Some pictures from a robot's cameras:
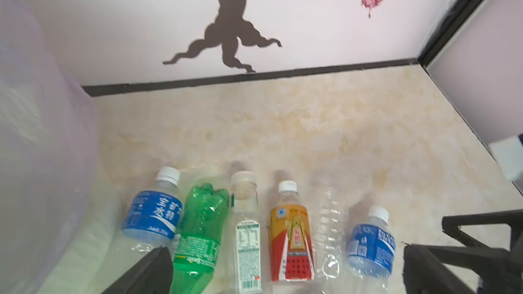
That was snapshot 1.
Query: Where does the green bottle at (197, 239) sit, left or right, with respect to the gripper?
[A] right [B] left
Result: B
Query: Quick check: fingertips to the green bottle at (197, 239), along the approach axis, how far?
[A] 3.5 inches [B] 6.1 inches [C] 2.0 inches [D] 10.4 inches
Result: B
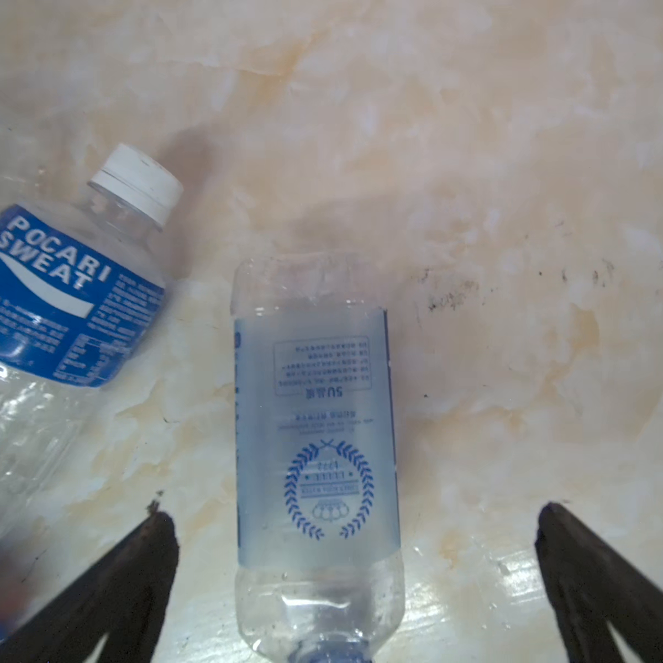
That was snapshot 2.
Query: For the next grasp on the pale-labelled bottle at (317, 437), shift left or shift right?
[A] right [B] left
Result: B
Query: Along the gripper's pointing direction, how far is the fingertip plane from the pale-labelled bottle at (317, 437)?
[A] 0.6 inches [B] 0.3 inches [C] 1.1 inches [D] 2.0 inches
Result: C
